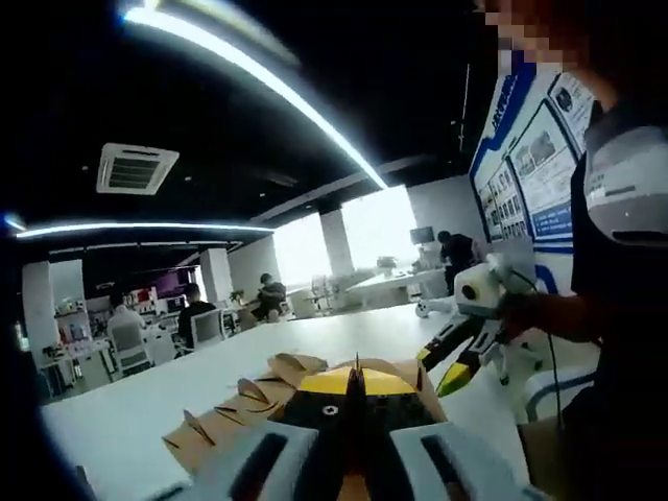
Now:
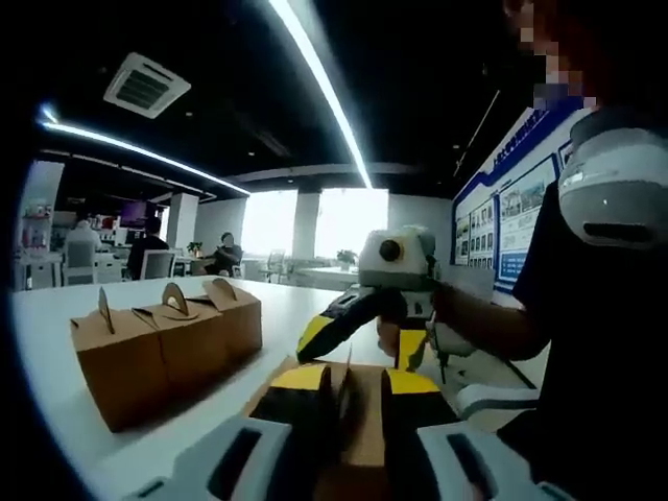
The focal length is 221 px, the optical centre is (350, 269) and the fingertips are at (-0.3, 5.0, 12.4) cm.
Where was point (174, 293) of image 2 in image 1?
[249, 387]
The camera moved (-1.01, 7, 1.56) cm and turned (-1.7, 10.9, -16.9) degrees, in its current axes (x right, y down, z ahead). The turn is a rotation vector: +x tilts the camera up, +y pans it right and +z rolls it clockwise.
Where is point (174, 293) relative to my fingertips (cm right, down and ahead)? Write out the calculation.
In image 1: (249, 387)
Lens distortion: too large to triangulate
Depth ~ 20.0 cm
Right of the camera ~ -20.9 cm
Down from the camera ~ 2.9 cm
From the fingertips = (right, down, depth) - fingertips = (-20.9, 2.9, 20.0) - (-0.3, 5.0, 12.4) = (-20.6, -2.1, 7.6) cm
Would closing now pinch that exact spot? no
